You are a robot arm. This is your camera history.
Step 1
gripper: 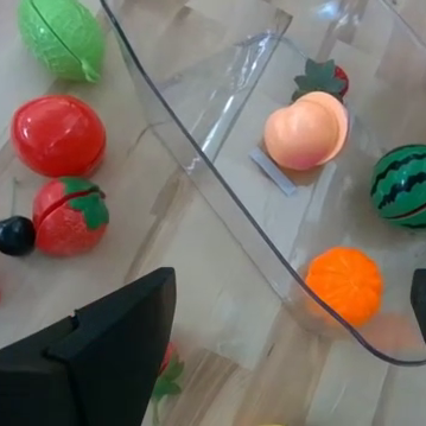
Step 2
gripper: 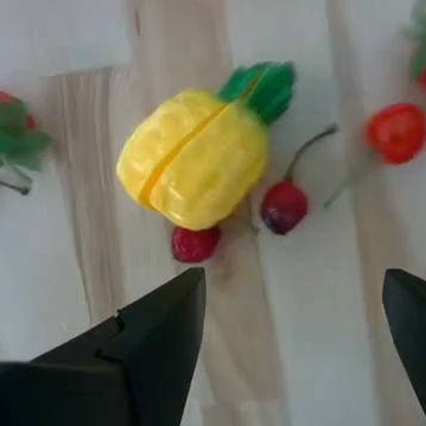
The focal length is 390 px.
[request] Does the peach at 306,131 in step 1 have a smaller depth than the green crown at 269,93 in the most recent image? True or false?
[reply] false
